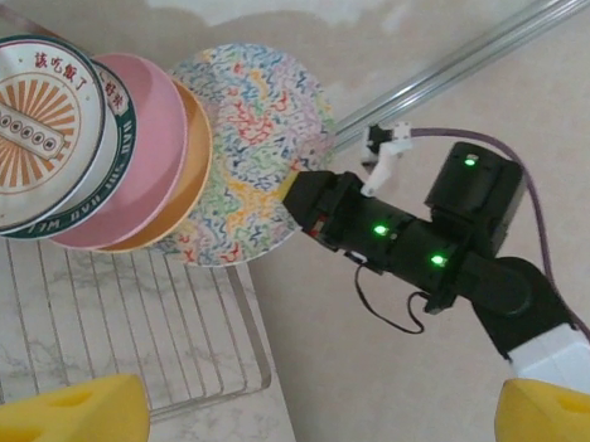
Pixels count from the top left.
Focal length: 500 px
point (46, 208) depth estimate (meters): 0.403
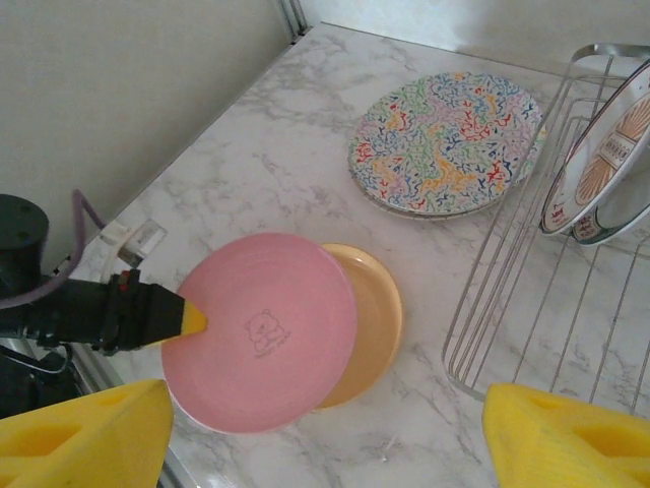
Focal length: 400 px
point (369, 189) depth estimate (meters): 0.533
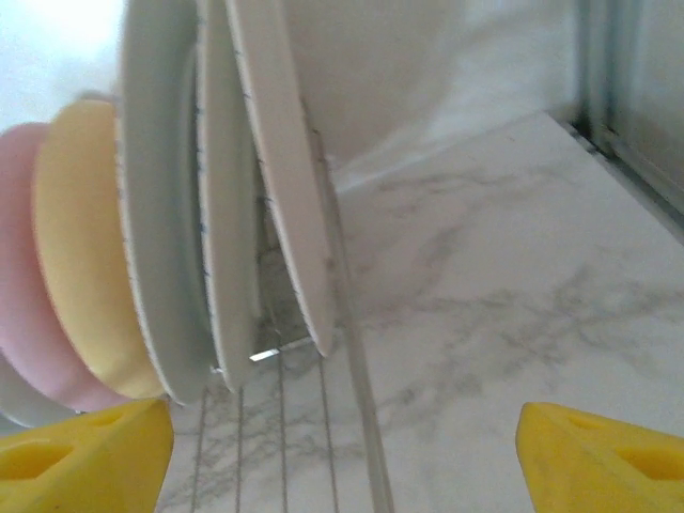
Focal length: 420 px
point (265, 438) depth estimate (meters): 0.284
